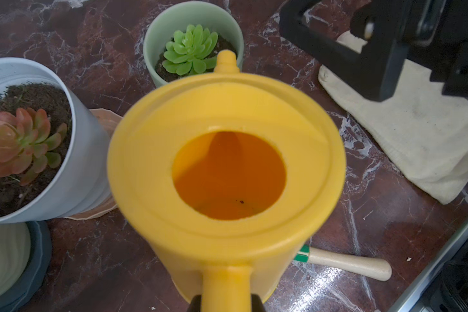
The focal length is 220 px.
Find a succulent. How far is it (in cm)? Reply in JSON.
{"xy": [22, 145], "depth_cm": 18.1}
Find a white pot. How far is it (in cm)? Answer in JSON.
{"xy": [77, 190], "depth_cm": 19.1}
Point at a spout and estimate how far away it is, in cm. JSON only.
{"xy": [225, 59], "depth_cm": 10.7}
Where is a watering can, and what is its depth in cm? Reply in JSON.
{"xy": [240, 126], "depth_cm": 8.9}
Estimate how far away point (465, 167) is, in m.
0.28
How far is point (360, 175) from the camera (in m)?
0.29
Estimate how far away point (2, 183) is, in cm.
18.9
